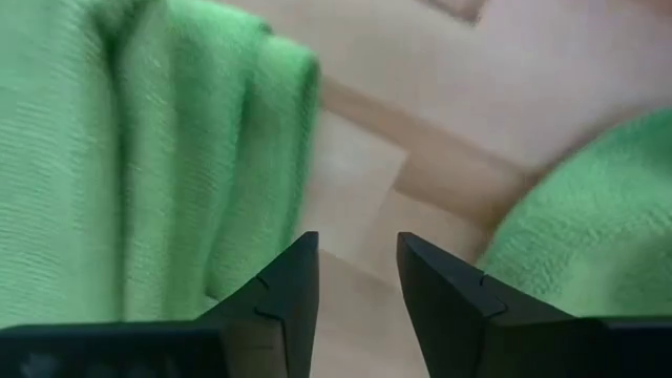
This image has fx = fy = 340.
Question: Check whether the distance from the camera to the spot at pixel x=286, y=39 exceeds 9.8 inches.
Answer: No

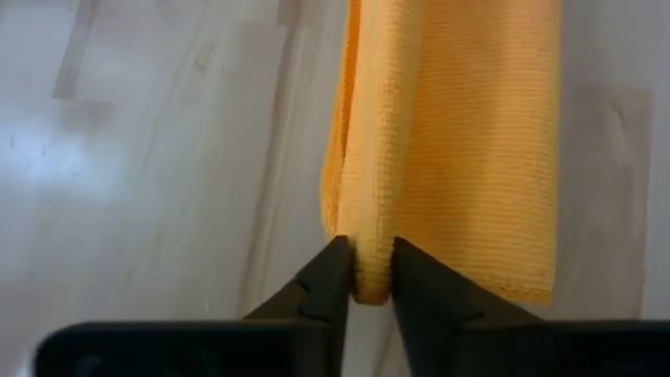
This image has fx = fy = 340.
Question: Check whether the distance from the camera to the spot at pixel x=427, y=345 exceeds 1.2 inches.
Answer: Yes

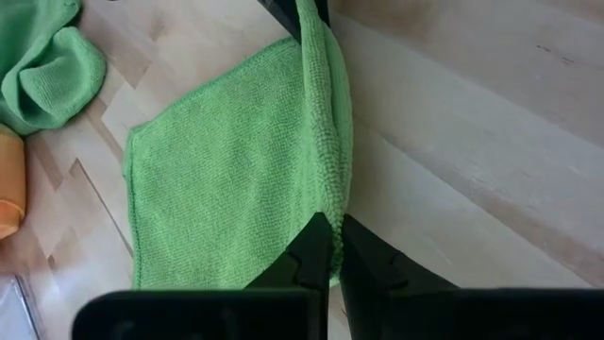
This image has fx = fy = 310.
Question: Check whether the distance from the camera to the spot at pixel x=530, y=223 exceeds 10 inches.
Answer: No

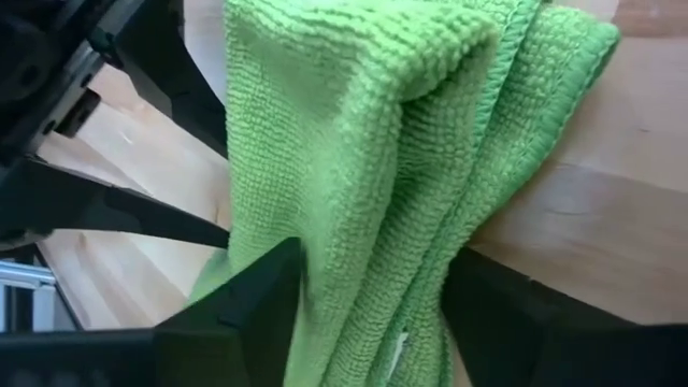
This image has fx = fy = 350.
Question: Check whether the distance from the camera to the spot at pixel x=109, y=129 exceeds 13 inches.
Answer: No

